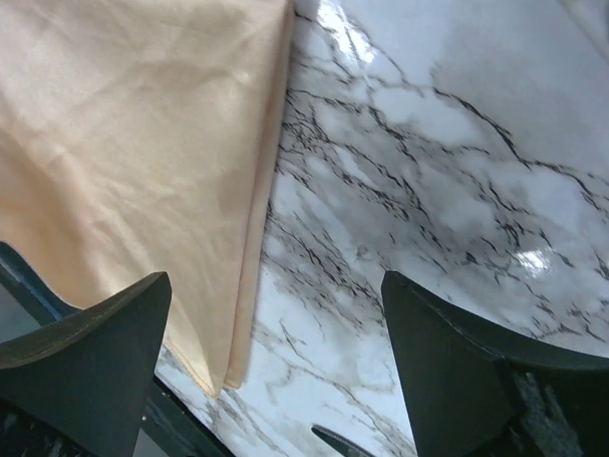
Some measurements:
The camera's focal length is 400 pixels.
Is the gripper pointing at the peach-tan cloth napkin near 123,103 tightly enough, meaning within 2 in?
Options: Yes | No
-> No
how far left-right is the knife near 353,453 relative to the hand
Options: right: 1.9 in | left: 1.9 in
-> right: 1.9 in
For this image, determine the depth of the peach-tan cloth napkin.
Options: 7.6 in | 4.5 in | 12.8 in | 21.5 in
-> 7.6 in
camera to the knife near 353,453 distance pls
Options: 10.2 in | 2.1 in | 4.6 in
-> 10.2 in
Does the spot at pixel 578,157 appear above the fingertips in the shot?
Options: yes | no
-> yes
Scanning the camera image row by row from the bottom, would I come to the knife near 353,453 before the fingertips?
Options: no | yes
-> yes
